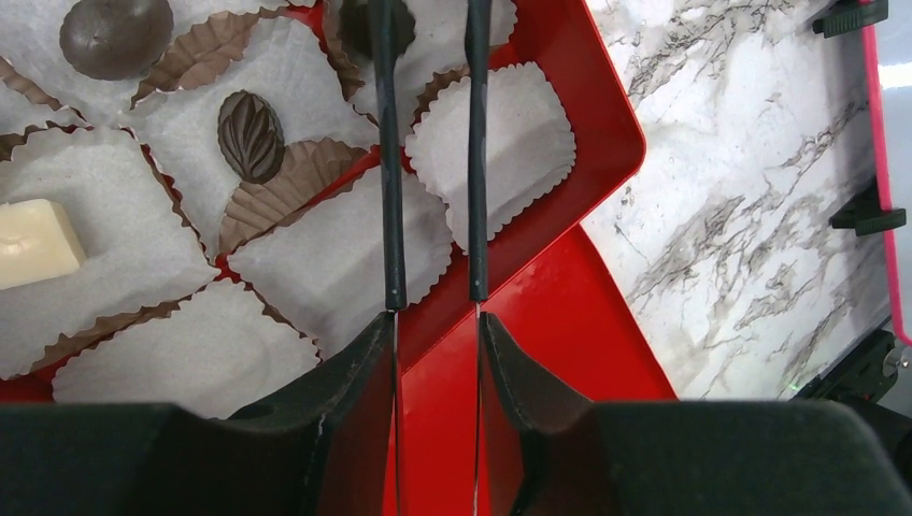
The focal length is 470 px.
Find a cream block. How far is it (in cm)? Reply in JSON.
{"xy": [32, 242], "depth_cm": 15.7}
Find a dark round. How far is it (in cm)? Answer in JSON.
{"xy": [115, 34], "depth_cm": 15.2}
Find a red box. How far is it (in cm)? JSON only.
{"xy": [602, 118], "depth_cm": 20.6}
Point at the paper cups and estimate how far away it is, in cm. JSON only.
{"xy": [506, 118], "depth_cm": 22.8}
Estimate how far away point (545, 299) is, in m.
0.270
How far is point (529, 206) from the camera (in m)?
0.226
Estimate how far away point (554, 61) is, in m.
0.206
